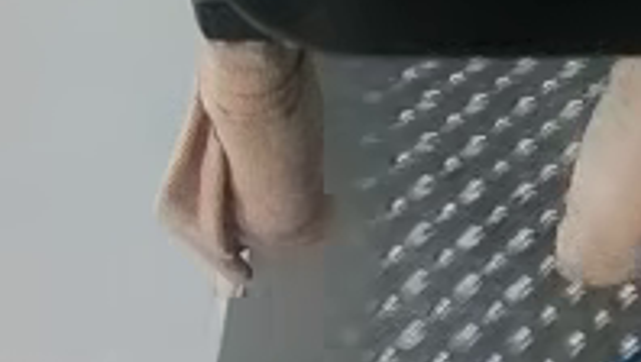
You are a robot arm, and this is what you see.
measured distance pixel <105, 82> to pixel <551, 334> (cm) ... 21.0
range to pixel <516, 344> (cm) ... 36.9
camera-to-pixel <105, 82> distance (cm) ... 42.0
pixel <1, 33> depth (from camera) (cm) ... 43.2
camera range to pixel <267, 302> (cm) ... 37.9
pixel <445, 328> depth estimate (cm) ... 37.2
